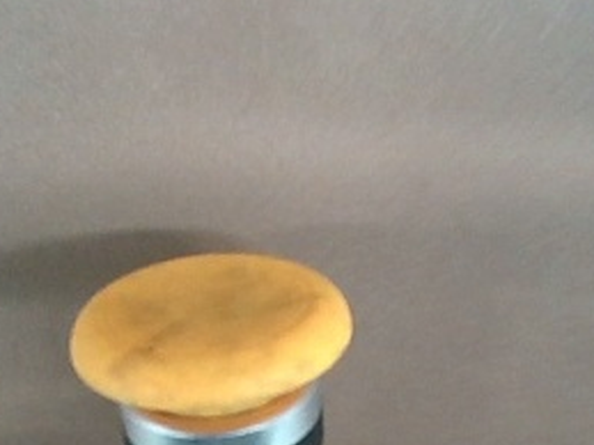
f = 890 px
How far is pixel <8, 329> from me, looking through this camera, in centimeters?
roughly 16.0 centimeters

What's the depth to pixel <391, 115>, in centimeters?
roughly 15.1 centimeters

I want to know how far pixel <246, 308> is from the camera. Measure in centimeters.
roughly 12.4 centimeters

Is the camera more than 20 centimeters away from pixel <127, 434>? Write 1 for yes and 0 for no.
0

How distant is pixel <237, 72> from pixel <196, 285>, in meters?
roughly 0.039 meters

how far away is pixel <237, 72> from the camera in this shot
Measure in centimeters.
roughly 14.9 centimeters

